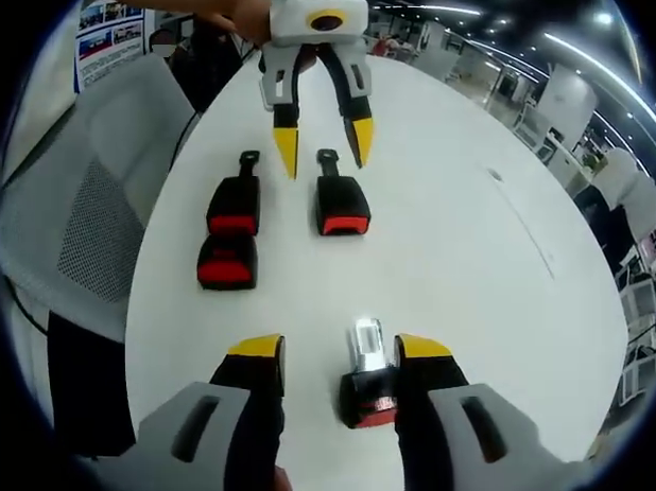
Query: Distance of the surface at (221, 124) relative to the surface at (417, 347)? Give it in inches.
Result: roughly 17.9 inches
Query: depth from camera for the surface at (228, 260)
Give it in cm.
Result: roughly 16.3 centimetres
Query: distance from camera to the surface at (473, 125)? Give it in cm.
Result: roughly 53.5 centimetres
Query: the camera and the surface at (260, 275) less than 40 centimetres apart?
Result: yes
